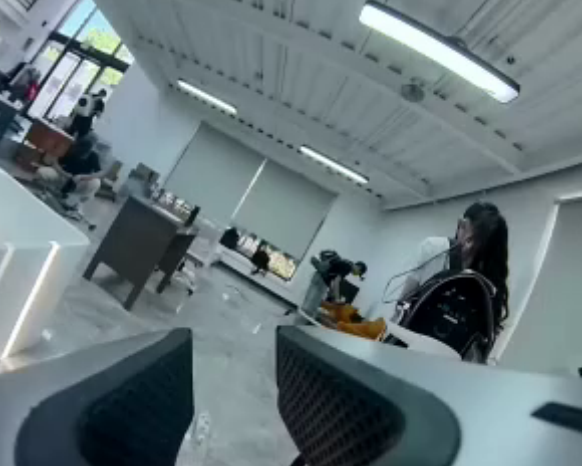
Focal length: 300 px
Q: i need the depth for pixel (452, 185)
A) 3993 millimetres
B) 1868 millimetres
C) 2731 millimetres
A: A
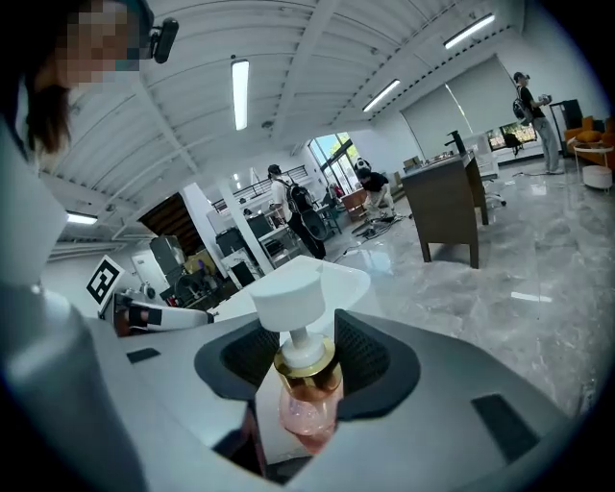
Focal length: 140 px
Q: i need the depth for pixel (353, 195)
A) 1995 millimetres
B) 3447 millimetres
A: B
